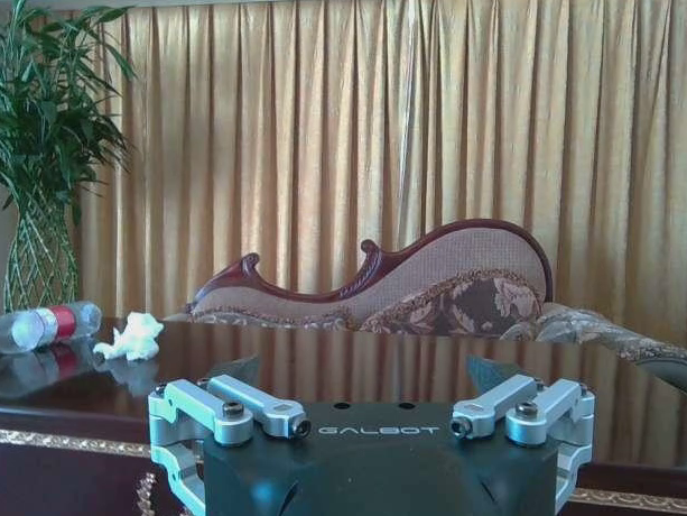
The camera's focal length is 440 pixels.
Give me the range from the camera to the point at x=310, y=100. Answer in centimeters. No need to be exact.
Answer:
I'd estimate 257 centimeters.
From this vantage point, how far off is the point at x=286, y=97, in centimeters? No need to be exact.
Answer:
The point at x=286, y=97 sits about 259 centimeters away.
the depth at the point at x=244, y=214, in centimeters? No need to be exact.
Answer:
Depth: 268 centimeters.
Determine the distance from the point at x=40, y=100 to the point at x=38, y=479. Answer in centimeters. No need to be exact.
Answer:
I'd say 203 centimeters.
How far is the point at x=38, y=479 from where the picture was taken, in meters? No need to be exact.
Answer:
It's 0.47 meters away.
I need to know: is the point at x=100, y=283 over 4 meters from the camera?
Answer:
No.
